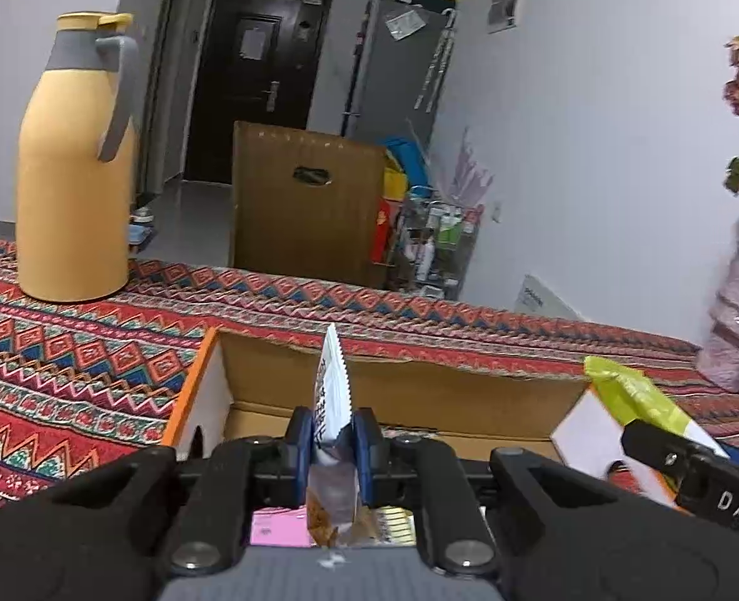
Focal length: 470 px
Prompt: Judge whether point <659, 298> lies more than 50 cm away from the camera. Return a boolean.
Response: true

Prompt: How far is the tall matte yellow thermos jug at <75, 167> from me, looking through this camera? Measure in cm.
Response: 37.7 cm

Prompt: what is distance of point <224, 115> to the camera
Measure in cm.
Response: 425.5 cm

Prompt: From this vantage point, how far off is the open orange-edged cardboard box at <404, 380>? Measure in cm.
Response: 35.4 cm

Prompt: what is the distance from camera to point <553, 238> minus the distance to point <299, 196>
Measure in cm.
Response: 39.9 cm

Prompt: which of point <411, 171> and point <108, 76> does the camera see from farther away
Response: point <411, 171>

